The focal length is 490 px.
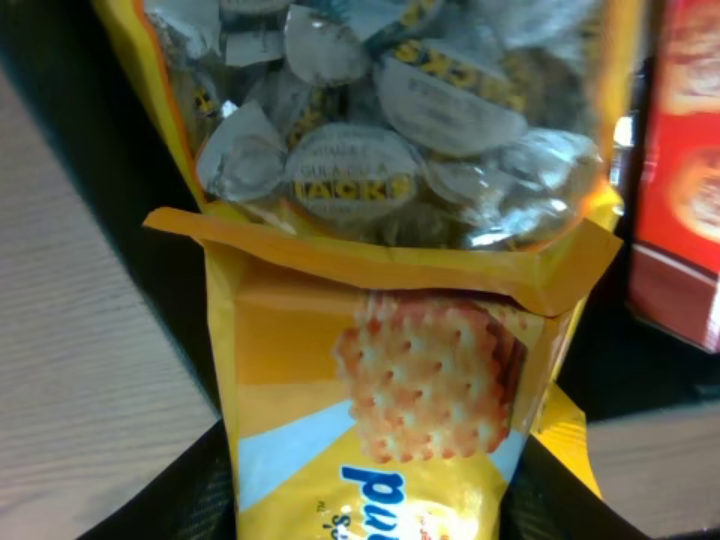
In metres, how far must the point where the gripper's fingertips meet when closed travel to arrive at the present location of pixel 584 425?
0.060

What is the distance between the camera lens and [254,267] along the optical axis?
0.215ft

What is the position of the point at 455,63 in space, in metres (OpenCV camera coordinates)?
(0.017, -0.036, 0.086)

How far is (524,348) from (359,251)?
0.026m

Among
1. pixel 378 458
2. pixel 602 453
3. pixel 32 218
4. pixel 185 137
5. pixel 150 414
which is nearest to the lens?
pixel 378 458

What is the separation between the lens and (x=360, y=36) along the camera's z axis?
0.278ft

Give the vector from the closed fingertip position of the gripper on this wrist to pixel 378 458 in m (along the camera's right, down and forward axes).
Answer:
(0.003, -0.006, -0.024)

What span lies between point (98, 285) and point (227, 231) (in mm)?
146

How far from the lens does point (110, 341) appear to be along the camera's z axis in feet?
0.665

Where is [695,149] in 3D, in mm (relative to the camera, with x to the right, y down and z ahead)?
(71, -26, 102)

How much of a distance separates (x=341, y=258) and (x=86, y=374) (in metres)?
0.194

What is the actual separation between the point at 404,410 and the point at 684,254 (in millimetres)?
87

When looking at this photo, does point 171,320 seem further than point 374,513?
Yes

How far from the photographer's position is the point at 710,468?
288mm

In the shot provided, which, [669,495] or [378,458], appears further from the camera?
[669,495]

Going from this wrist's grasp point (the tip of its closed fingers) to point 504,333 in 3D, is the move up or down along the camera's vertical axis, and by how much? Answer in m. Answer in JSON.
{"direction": "up", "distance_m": 0.025}

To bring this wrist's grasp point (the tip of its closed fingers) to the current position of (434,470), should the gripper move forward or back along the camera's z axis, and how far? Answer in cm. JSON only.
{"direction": "back", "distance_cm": 2.4}

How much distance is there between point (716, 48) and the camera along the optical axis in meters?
0.090

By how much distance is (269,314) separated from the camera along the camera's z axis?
65mm

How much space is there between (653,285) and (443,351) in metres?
0.090

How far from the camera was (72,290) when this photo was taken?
0.187 m

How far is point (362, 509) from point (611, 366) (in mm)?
91

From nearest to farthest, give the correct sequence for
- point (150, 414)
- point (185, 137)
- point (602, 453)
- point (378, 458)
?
point (378, 458), point (185, 137), point (150, 414), point (602, 453)

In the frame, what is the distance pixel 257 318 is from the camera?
65 mm

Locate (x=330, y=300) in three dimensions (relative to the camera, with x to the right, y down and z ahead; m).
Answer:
(-0.004, 0.004, 0.064)

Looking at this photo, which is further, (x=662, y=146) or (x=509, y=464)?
(x=662, y=146)

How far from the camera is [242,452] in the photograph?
7.4 cm
